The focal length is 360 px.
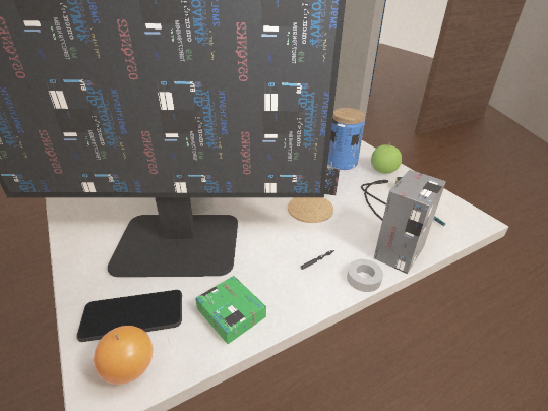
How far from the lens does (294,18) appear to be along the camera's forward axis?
0.468 m

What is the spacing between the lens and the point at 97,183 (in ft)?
1.997

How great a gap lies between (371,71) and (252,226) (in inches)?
65.87

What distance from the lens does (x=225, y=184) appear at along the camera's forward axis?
61.3cm

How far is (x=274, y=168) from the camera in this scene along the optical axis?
23.48 inches

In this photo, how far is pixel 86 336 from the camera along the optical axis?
0.523 metres

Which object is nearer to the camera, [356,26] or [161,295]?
[161,295]

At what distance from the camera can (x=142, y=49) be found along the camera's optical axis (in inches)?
19.19

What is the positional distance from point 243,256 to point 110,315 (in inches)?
9.30

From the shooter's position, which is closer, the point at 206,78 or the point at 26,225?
the point at 206,78

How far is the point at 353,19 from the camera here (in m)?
2.018

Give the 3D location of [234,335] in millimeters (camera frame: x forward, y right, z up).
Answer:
(522, -58, -187)

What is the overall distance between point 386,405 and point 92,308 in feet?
3.651

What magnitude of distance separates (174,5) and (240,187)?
0.923ft

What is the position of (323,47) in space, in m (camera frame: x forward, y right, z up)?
(0.488, 0.068, 0.215)

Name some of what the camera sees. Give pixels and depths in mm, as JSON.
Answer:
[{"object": "box", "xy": [408, 220], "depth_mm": 584}, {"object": "jar", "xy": [346, 138], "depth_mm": 880}, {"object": "coaster", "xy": [310, 210], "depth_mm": 785}, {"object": "monitor", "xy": [153, 92], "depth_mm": 521}]

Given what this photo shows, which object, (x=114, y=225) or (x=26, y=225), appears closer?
(x=114, y=225)

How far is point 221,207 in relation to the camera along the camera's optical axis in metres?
0.798
